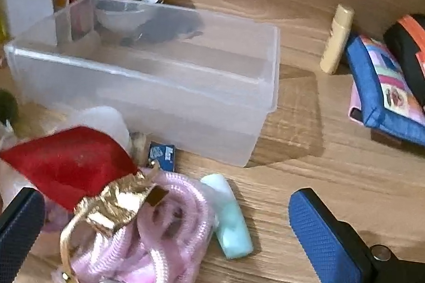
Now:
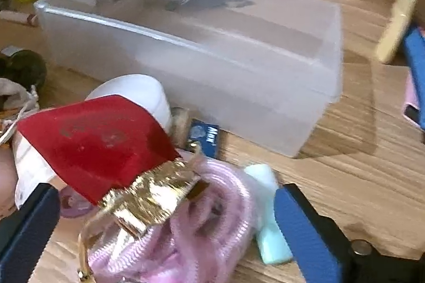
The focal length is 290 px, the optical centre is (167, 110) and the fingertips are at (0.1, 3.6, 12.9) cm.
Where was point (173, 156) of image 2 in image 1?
[135, 171]
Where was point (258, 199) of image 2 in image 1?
[214, 203]
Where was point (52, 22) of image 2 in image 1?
[19, 63]
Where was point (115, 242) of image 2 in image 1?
[92, 249]
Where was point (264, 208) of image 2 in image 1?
[221, 210]
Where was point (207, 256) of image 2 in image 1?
[174, 254]
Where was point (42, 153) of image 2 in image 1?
[23, 173]
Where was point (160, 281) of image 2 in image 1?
[135, 278]
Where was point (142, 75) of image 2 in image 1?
[103, 107]
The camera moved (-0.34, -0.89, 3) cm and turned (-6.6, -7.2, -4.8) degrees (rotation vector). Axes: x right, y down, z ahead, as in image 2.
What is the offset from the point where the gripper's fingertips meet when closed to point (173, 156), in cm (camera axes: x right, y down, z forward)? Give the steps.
Same point in image 1: (135, 171)
Lens distortion: small
Without the rotation = (135, 171) rotated by (6.6, 7.2, 4.8) degrees = (168, 135)
Disparity in y = 135 - 156 = -21 px
Pixels from centre = 135 - 110 = 25 px
Depth = (focal length · move down - pixels from centre · move ahead) / disparity = (290 · (-0.89) - 25 · 3) / (-21) = (-258.1 - 75) / (-21) = -333.1 / (-21) = 15.9 cm
Right of the camera = (x - centre x) · depth / focal length = (173 - 167) · 15.9 / 290 = 0.3 cm
Down from the camera = (y - centre y) · depth / focal length = (156 - 110) · 15.9 / 290 = 2.5 cm
Offset = (right, down, depth) - fingertips = (0.3, 2.5, 15.9) - (0.1, 3.6, 12.9) = (0.2, -1.1, 3.0) cm
Between the fingers? no
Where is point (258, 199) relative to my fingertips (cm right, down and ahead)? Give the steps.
Same point in image 1: (214, 203)
Lens distortion: noticeable, but triangulation still works here
Without the rotation = (214, 203) rotated by (6.6, 7.2, 4.8) degrees = (244, 174)
Disparity in y = 174 - 199 = -25 px
Pixels from centre = 174 - 110 = 64 px
Depth = (focal length · move down - pixels from centre · move ahead) / disparity = (290 · (-0.89) - 64 · 3) / (-25) = (-258.1 - 192) / (-25) = -450.1 / (-25) = 18.0 cm
Right of the camera ≈ 6.1 cm
Down from the camera ≈ 5.9 cm
Offset = (right, down, depth) - fingertips = (6.1, 5.9, 18.0) - (0.1, 3.6, 12.9) = (6.0, 2.3, 5.1) cm
Between the fingers? no
